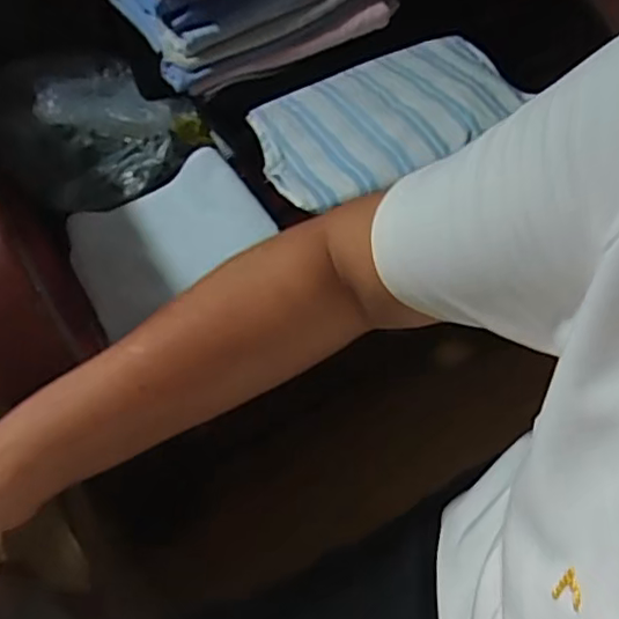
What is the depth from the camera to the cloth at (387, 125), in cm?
70.7
